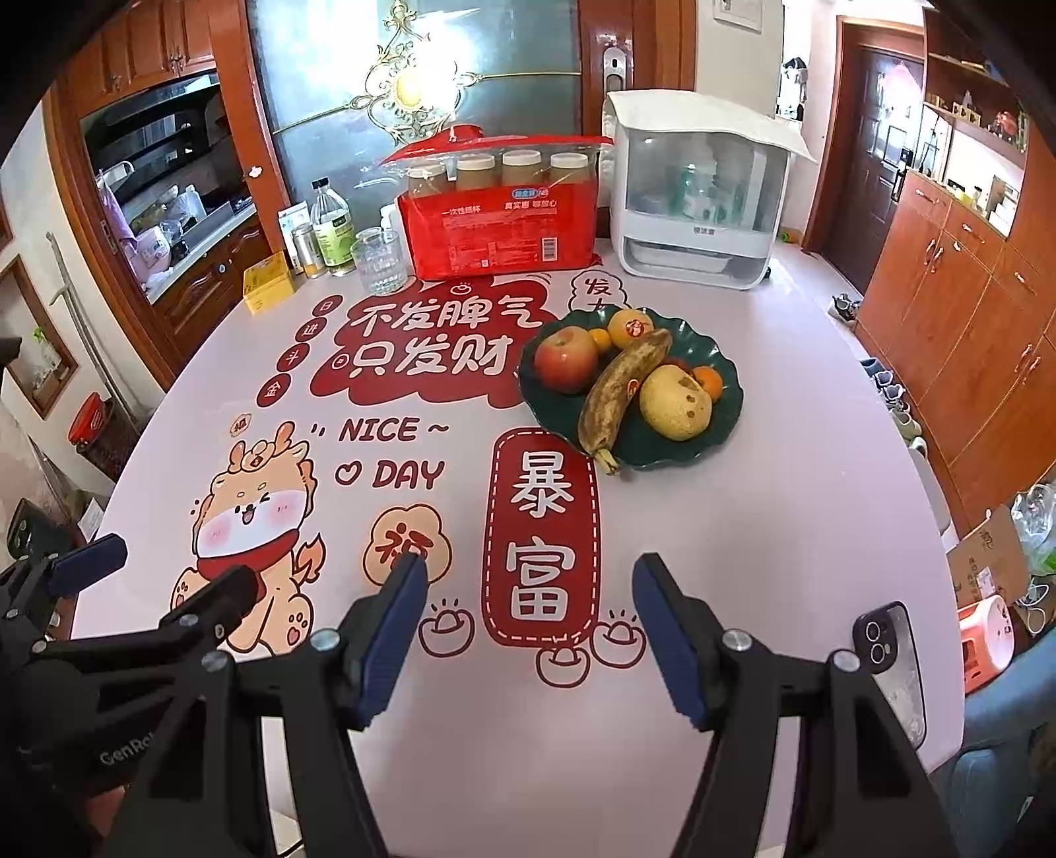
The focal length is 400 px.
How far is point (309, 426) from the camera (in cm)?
42.3
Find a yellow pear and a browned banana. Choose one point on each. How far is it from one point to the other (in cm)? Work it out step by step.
Yellow pear: pixel (674, 403), depth: about 33.5 cm
Browned banana: pixel (621, 390), depth: about 34.5 cm
Difference in the image plane: about 4.7 cm
Depth difference = 34.5 - 33.5 = 1.0 cm
Distance = sqrt(difference in the image plane^2 + depth difference^2) = sqrt(4.7^2 + 1.0^2) = 4.8 cm
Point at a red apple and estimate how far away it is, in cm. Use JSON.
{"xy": [565, 360], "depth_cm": 38.1}
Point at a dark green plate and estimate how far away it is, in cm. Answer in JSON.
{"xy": [723, 423], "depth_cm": 35.7}
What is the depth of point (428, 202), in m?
0.475
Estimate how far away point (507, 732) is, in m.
0.238
